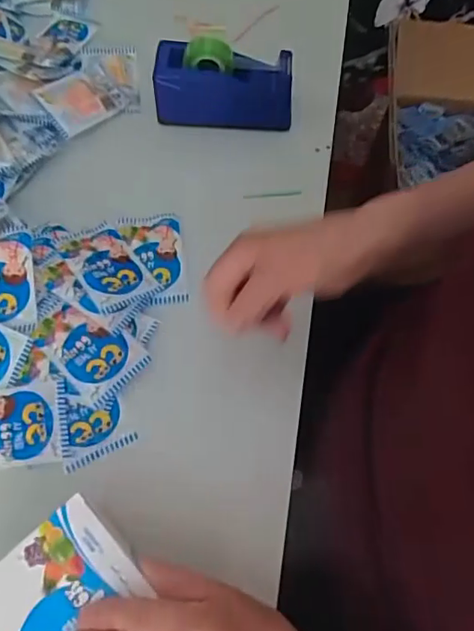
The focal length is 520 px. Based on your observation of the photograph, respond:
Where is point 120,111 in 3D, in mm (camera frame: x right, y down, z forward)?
(-134, -234, 584)

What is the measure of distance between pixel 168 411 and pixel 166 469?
0.049 metres

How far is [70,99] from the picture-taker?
567mm

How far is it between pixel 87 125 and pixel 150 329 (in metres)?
0.254

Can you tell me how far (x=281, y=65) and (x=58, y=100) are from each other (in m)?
0.246

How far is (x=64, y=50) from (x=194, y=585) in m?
0.597

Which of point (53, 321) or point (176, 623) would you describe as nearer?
point (176, 623)

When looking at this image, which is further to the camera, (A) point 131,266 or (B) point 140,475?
(A) point 131,266

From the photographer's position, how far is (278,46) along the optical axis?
925 millimetres

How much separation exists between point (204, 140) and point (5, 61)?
0.232 metres

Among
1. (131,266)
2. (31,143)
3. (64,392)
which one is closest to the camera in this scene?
(64,392)

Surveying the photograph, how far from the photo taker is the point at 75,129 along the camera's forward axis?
55.5 cm

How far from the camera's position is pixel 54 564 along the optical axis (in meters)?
0.332

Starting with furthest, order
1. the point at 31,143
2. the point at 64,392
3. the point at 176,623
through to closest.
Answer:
the point at 31,143 → the point at 64,392 → the point at 176,623

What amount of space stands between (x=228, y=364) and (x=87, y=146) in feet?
0.989

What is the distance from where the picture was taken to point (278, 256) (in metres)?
0.372

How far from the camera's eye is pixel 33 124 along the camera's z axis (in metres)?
0.543

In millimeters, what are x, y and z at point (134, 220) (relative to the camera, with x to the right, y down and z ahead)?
(-106, -98, 525)

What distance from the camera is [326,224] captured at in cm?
37.3

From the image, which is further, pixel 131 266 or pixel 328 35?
pixel 328 35

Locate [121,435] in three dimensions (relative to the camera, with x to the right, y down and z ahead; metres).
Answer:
(-0.098, 0.101, 0.436)

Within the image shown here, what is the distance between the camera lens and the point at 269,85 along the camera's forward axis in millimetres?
539

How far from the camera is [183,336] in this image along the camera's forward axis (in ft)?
1.559
